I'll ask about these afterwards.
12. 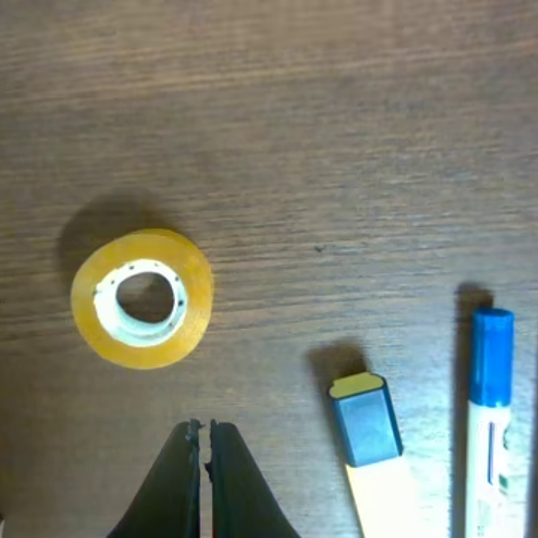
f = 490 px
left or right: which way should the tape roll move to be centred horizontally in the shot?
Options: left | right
right
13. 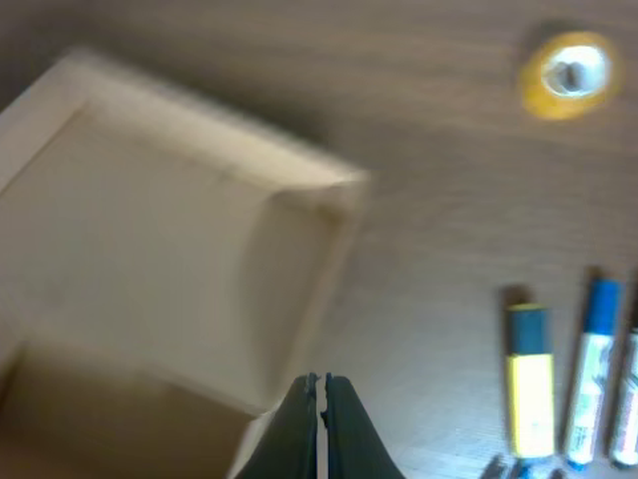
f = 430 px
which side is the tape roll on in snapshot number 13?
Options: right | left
right
